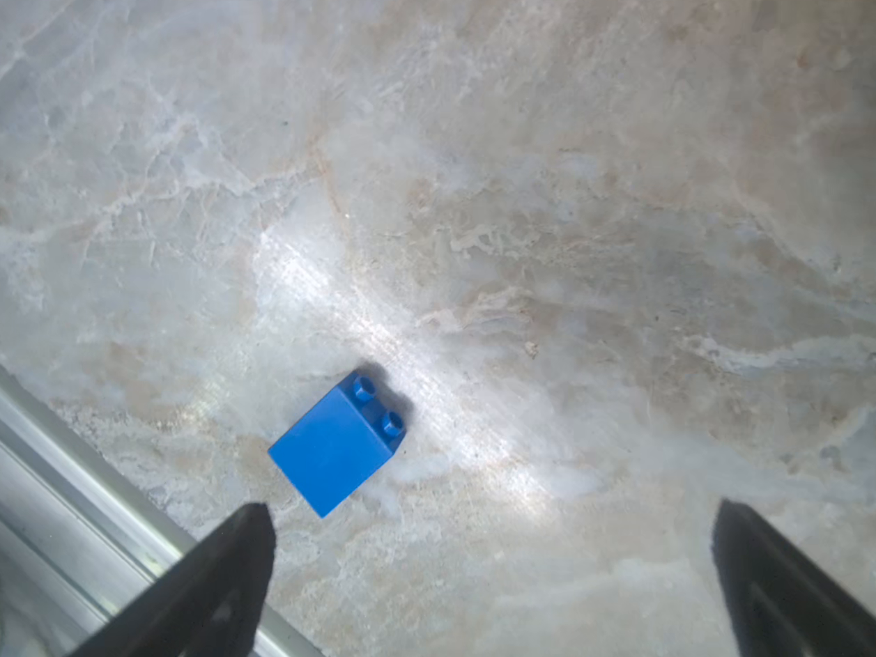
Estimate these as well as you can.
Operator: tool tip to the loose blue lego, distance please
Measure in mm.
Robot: 96 mm
